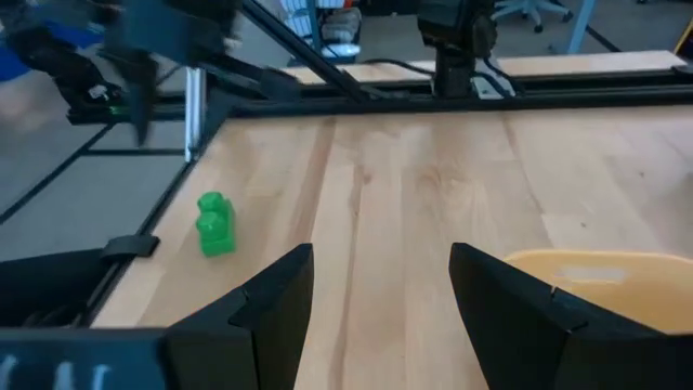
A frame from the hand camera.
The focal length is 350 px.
The real-world length of the green block at <214, 223> comes to approximately 6.3 centimetres.
The green block at <214, 223> has a width of 3.6 centimetres.
